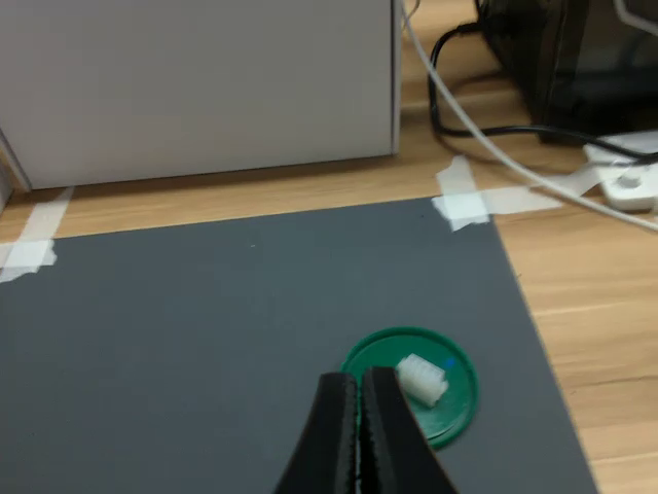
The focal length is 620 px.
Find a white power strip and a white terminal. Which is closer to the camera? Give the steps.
White power strip: at (627, 180), depth ≈ 49.5 cm
White terminal: at (421, 380), depth ≈ 37.6 cm
Depths: 37.6 < 49.5
Closer: white terminal
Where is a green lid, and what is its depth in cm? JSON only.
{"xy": [458, 395], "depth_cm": 37.7}
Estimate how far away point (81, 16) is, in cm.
46.8
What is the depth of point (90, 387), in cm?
41.4
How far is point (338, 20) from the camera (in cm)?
48.1
